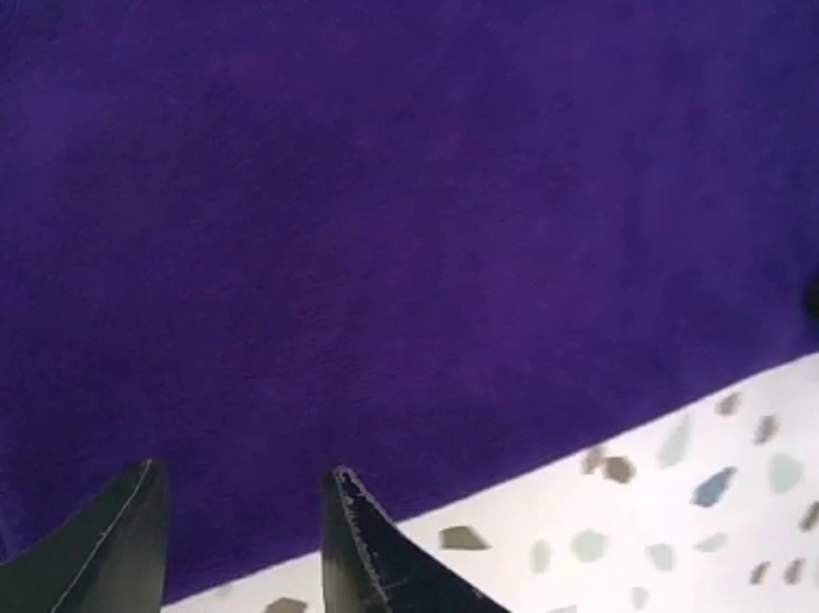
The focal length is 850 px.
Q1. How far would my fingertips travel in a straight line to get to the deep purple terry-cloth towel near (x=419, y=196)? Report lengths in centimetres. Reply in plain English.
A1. I'd put it at 9.5 cm.

